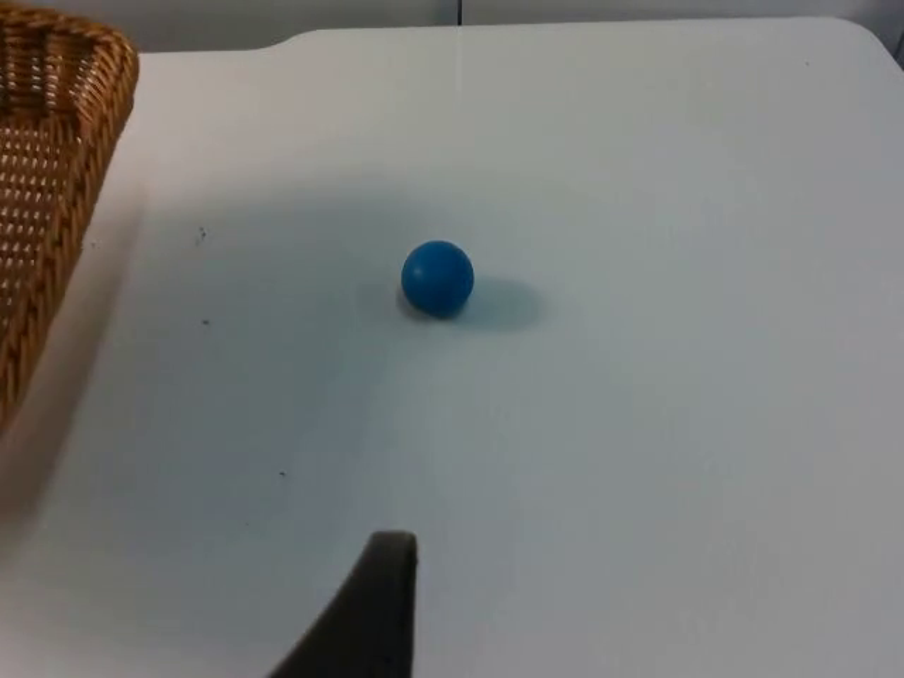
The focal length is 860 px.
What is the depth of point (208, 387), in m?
0.46
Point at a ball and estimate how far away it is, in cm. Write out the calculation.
Pixel: (435, 277)
Edge pixels: (421, 312), (454, 245)
Size in pixels = √((454 - 421)² + (312 - 245)²) = 75 px
Actual size ≈ 4.2 cm
Distance from the camera = focal length × actual size / size in pixels = 860 × 4.2 / 75 = 48.2 cm
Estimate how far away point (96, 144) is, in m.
0.46
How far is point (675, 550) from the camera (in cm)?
40.6
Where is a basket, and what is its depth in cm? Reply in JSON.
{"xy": [57, 157], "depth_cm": 50.7}
